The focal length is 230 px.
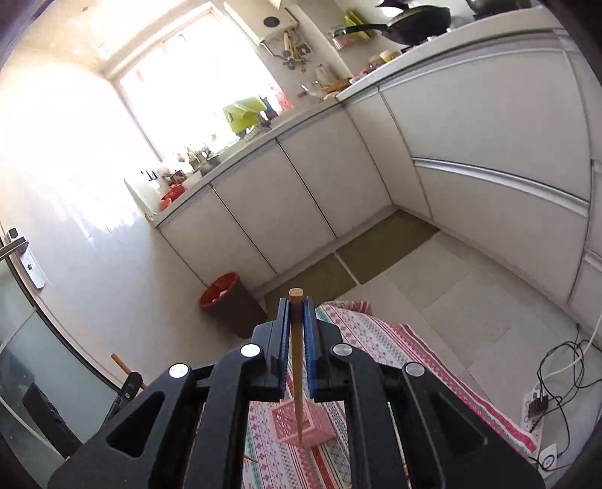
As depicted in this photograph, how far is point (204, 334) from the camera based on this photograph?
3.308 ft

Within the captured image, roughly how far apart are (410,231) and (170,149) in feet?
5.871

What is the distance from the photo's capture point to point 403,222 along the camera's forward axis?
121.4 centimetres

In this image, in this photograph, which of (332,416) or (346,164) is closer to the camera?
(332,416)

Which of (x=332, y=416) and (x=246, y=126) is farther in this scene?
(x=246, y=126)

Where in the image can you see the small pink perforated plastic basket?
(307, 427)

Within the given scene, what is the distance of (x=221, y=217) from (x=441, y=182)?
103.7cm

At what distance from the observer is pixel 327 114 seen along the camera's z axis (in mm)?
1038

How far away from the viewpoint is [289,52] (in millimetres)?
1223

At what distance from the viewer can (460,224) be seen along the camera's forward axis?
734 millimetres

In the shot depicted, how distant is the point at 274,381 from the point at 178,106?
199.5 cm

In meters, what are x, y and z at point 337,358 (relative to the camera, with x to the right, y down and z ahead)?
(0.014, 0.038, 0.074)

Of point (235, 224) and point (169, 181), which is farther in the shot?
point (169, 181)

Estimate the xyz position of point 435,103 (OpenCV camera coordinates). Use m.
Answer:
(0.395, -0.416, 0.480)

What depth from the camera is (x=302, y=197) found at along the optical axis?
1192 millimetres

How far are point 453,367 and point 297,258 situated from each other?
0.998 m

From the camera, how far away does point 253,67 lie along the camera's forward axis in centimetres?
134.8

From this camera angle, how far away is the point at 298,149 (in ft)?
3.581
